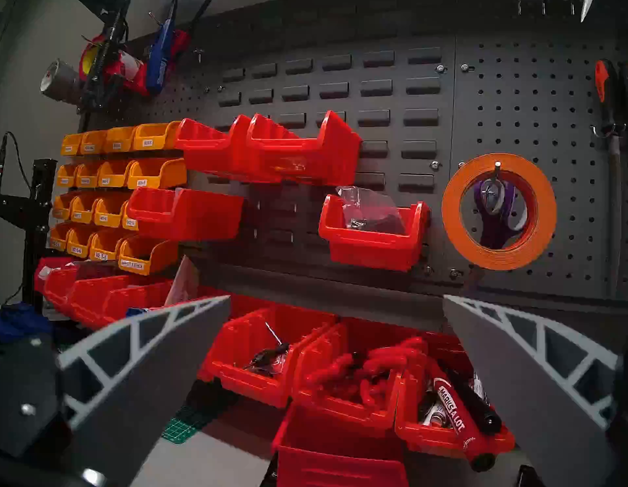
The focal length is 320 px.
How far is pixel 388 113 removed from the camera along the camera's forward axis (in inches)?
18.33

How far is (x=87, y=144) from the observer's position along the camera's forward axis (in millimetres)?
666

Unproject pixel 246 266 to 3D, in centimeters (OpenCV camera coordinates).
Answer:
(-12.2, 4.1, 57.4)

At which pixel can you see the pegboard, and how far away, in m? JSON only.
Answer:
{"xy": [558, 120], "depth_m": 0.370}

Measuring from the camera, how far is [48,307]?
0.682 m

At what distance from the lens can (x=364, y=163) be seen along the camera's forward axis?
18.99 inches

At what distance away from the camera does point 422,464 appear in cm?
37.1

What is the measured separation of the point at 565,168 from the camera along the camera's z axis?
1.208 feet

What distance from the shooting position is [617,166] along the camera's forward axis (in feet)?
1.045

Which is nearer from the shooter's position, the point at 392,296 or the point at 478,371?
the point at 478,371

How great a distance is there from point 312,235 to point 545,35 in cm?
47.0

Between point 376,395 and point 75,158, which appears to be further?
point 75,158

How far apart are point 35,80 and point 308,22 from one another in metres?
1.526

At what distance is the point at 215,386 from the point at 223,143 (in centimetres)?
39.7

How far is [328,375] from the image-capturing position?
0.328 meters

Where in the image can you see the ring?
[453,209]

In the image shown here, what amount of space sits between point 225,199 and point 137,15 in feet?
2.981

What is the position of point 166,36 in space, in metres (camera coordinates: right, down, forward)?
(-0.278, -0.378, 0.531)

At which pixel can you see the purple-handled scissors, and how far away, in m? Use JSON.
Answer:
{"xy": [497, 209], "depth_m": 0.345}
